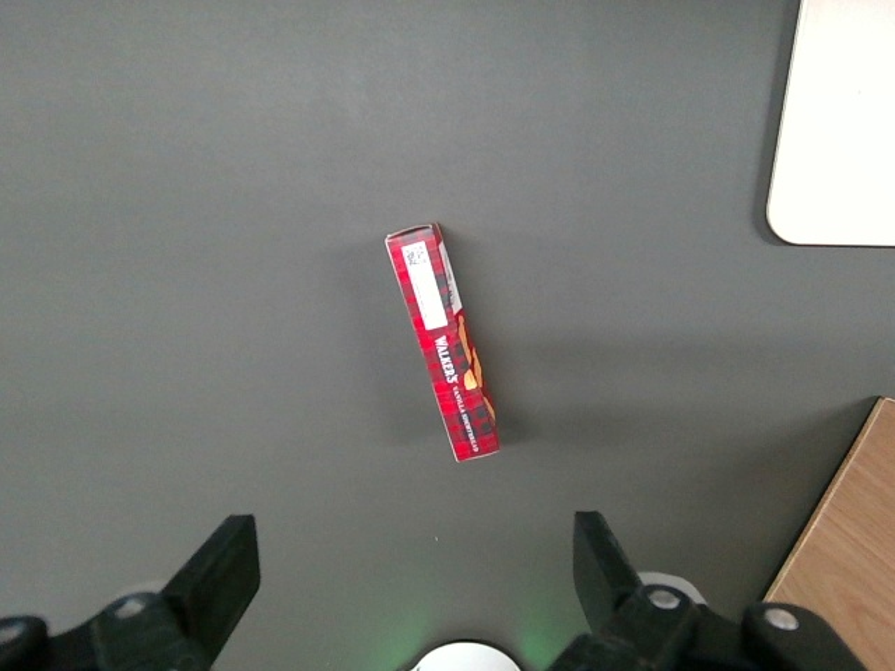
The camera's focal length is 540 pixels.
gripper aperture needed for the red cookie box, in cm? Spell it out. four centimetres
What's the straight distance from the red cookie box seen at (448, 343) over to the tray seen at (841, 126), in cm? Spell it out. forty-one centimetres
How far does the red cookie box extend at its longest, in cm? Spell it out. twenty-one centimetres
